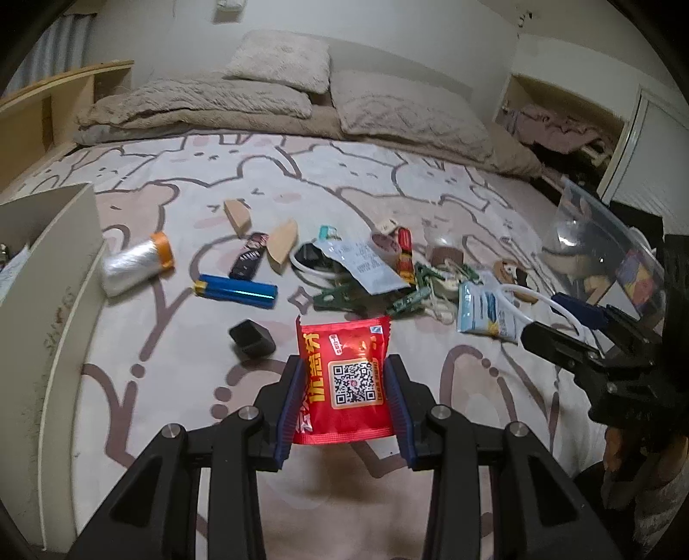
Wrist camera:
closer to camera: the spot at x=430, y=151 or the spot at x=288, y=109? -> the spot at x=288, y=109
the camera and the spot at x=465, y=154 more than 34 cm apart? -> yes
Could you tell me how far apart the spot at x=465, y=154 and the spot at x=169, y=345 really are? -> 110 cm
